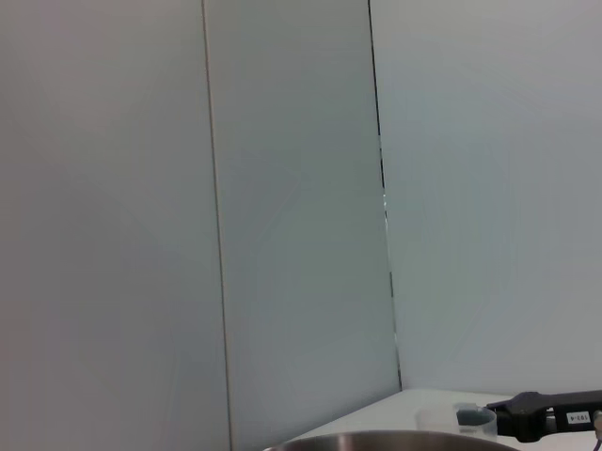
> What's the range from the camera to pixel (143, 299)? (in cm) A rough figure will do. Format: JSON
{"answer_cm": 61}
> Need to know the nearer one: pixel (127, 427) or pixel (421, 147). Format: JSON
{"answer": "pixel (127, 427)"}
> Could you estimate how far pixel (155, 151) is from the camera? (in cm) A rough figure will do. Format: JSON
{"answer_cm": 64}
